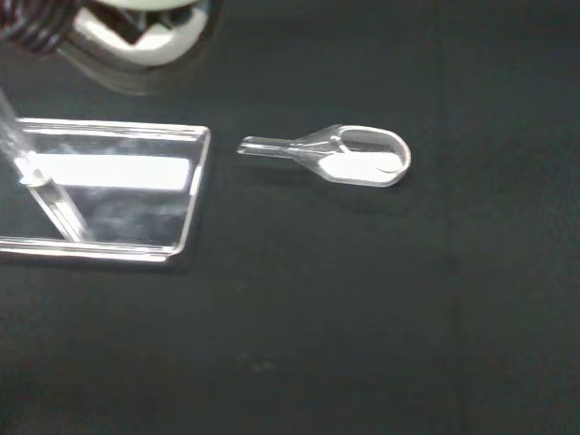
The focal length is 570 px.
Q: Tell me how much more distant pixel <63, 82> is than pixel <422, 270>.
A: 10.7 cm
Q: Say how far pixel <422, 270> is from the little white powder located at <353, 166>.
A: 8.4 cm
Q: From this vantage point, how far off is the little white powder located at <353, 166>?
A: 36.6 cm
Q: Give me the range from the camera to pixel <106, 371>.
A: 30.4 cm
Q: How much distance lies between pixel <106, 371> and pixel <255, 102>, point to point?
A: 20.5 cm
